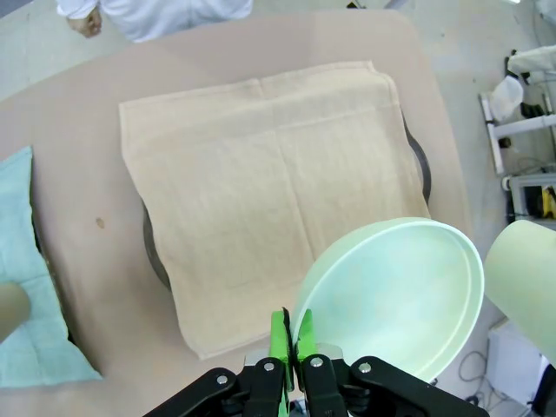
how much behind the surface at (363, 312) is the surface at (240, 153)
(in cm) 24.7 centimeters
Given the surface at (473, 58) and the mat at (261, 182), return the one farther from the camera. The surface at (473, 58)
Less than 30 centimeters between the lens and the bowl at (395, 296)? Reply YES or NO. YES
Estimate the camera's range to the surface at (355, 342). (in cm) 16.6 centimeters
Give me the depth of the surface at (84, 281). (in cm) 36.6 centimeters
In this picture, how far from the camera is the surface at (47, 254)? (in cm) 34.6 centimeters
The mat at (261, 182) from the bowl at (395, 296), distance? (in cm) 28.3 centimeters
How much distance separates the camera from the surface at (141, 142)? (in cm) 37.5 centimeters
